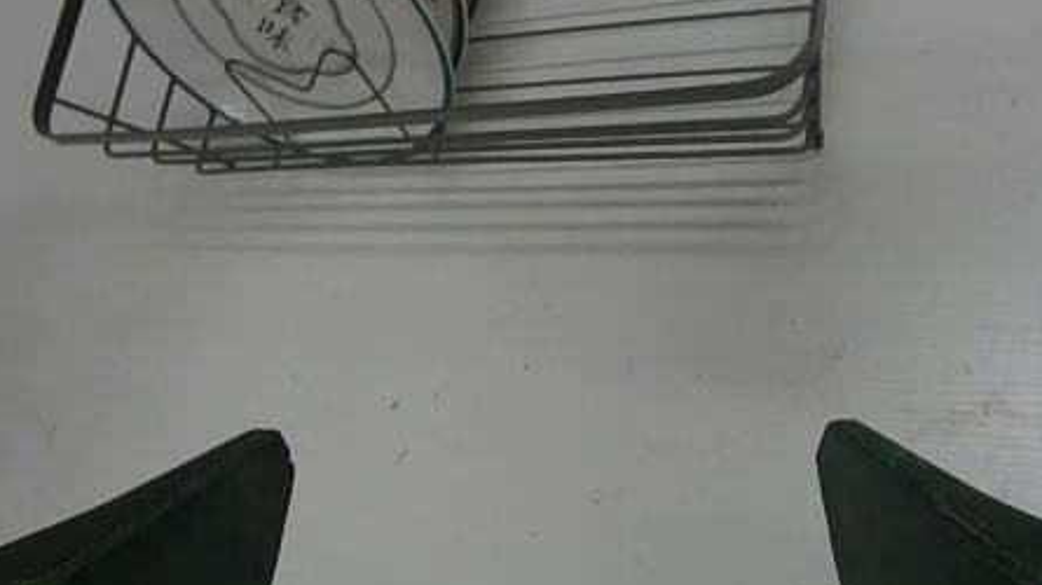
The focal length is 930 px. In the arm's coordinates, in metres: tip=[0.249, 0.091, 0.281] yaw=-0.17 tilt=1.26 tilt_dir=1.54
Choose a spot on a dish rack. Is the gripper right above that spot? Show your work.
Dish rack: pixel (652, 12)
Spot straight below the gripper: (823, 577)
Offset right in the picture ≈ -0.057 m
Offset up in the picture ≈ 0.284 m
Picture right, in the arm's axes = (cos(yaw), sin(yaw)) = (cos(-0.17), sin(-0.17)) = (0.986, -0.169)
Picture up, in the arm's axes = (-sin(yaw), cos(yaw)) = (0.169, 0.986)
Move = offset right × picture right + offset up × picture up = -0.057 × (0.986, -0.169) + 0.284 × (0.169, 0.986) = (-0.008, 0.290) m
New position = tip + move = (0.249, 0.091) + (-0.008, 0.290) = (0.241, 0.381) m
Length of the move = √((-0.008)² + 0.290²) = 0.290 m
Lined up (within 0.02 m)? 0.290 ≥ 0.02, so no
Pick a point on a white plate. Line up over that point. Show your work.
White plate: pixel (277, 15)
Spot straight below the gripper: (823, 577)
Offset right in the picture ≈ -0.219 m
Offset up in the picture ≈ 0.267 m
Picture right, in the arm's axes = (cos(yaw), sin(yaw)) = (cos(-0.17), sin(-0.17)) = (0.986, -0.169)
Picture up, in the arm's axes = (-sin(yaw), cos(yaw)) = (0.169, 0.986)
Move = offset right × picture right + offset up × picture up = -0.219 × (0.986, -0.169) + 0.267 × (0.169, 0.986) = (-0.171, 0.300) m
New position = tip + move = (0.249, 0.091) + (-0.171, 0.300) = (0.078, 0.391) m
Length of the move = √((-0.171)² + 0.300²) = 0.345 m
Lined up to begin with (within 0.02 m)? 0.345 ≥ 0.02, so no
